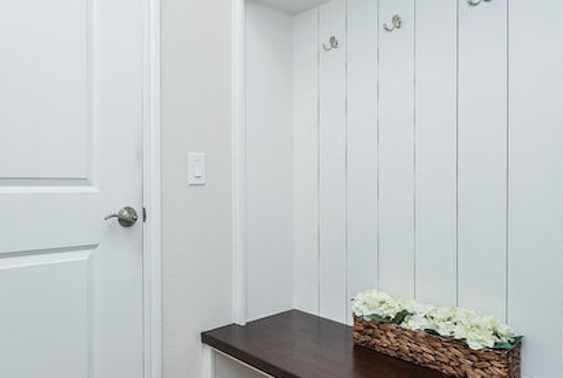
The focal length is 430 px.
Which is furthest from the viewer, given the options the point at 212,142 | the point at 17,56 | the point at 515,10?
the point at 212,142

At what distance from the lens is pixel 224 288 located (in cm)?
167

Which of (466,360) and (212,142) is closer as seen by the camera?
(466,360)

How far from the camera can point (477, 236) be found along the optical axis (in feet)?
4.58

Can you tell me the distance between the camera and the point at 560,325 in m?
1.25

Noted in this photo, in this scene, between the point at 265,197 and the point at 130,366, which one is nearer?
the point at 130,366

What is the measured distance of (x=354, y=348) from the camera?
1484 mm

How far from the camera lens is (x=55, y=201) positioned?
3.89 feet

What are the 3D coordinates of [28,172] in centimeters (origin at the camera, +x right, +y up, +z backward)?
(-72, 5, -114)

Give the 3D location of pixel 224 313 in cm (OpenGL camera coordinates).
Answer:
(-23, -49, -167)

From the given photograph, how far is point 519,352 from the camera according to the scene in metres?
1.28

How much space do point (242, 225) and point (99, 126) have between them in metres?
0.67

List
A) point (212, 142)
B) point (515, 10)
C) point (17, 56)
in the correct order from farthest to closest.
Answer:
point (212, 142), point (515, 10), point (17, 56)

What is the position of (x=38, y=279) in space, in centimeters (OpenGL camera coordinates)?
(-70, -26, -116)

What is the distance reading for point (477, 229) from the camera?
1.40m

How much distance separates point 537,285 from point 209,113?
46.3 inches

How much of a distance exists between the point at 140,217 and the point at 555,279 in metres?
1.23

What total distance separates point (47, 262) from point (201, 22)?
100 cm

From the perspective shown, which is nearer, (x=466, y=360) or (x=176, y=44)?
(x=466, y=360)

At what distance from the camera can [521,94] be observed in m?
1.31

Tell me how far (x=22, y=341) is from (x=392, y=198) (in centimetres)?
128

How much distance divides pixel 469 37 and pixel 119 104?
1116mm

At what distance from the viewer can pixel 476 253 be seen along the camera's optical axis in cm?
140
